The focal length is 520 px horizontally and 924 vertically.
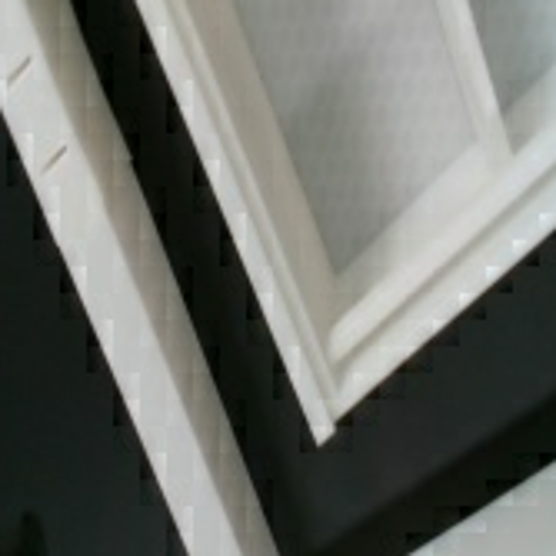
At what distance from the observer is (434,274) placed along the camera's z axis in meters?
0.16

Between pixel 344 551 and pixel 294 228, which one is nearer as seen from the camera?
pixel 294 228

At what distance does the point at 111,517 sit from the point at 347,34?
0.555 ft

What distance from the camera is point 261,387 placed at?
9.16 inches

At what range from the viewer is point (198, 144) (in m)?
0.15

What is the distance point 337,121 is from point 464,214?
2.48 inches

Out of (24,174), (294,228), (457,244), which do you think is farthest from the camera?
(24,174)

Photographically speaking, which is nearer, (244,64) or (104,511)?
(244,64)

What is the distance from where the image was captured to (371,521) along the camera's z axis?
24.4 centimetres

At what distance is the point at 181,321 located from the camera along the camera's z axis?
219mm

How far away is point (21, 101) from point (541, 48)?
18.3 centimetres

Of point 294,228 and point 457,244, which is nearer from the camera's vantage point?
point 457,244

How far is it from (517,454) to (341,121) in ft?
0.38

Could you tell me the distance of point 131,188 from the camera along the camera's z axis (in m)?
0.21

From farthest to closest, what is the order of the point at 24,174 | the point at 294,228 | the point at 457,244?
the point at 24,174, the point at 294,228, the point at 457,244

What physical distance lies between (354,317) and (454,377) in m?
0.08

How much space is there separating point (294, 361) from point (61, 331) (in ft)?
0.41

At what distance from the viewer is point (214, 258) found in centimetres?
22.0

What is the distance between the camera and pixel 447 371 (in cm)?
22.3

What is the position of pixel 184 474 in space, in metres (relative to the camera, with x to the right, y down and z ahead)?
(-0.037, 0.044, 0.208)

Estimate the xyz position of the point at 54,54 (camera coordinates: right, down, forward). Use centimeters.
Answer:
(-7.7, -4.4, 18.4)

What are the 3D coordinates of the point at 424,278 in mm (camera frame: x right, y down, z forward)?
(44, 0, 157)

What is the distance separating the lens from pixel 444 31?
0.630ft
